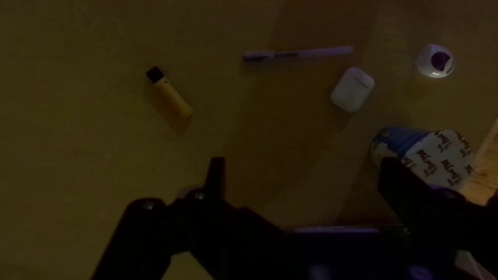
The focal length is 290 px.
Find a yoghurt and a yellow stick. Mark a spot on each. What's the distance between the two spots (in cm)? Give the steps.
Yoghurt: pixel (441, 157), depth ~ 33.9 cm
Yellow stick: pixel (169, 91), depth ~ 33.1 cm
Difference in the image plane ~ 33.0 cm
Depth difference = 33.9 - 33.1 = 0.8 cm
Straight-line distance = sqrt(difference in the image plane**2 + depth difference**2) = sqrt(33.0**2 + 0.8**2) = 33.0 cm
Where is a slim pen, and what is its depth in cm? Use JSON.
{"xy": [298, 53], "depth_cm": 35.4}
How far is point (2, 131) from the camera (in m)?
0.333
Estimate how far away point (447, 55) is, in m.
0.365
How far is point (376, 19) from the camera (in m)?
0.361
